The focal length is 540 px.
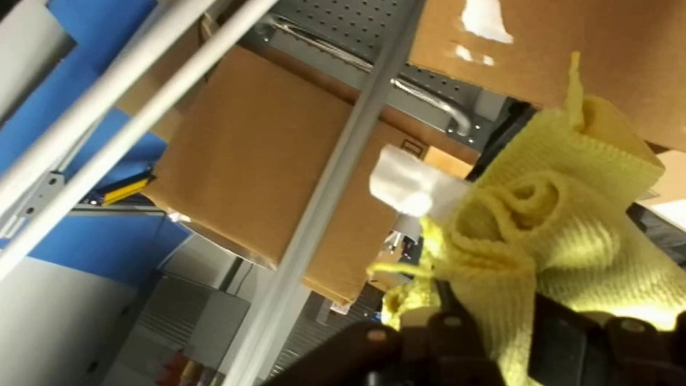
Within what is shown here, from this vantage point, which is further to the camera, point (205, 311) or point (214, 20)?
point (205, 311)

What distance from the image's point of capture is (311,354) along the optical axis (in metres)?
0.112

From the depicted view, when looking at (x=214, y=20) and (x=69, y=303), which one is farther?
(x=69, y=303)

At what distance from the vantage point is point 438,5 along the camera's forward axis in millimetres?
360

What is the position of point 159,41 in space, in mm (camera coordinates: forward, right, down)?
(783, -255, -211)

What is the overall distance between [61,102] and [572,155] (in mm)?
1138

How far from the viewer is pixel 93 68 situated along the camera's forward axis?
43.93 inches

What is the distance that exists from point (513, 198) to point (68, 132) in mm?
736

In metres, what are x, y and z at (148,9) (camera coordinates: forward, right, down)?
(1.119, -0.385, -0.364)

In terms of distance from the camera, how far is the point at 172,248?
6.072 feet

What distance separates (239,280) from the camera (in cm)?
290.9

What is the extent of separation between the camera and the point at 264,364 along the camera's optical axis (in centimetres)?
82.5

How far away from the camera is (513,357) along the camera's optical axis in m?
0.130

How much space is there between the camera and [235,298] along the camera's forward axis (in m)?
2.895

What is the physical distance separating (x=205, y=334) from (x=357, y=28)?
7.507ft

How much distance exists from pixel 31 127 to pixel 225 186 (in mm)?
451

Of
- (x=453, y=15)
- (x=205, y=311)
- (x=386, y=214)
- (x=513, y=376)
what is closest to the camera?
(x=513, y=376)

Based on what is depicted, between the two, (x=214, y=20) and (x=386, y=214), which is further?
(x=214, y=20)

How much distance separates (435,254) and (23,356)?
173.6cm

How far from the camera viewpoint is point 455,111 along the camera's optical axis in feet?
3.179

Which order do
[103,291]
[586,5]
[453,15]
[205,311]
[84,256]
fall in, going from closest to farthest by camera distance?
1. [586,5]
2. [453,15]
3. [84,256]
4. [103,291]
5. [205,311]

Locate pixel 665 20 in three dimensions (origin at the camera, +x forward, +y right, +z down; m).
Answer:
(0.307, 0.187, -0.100)

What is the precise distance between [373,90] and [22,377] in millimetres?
1434
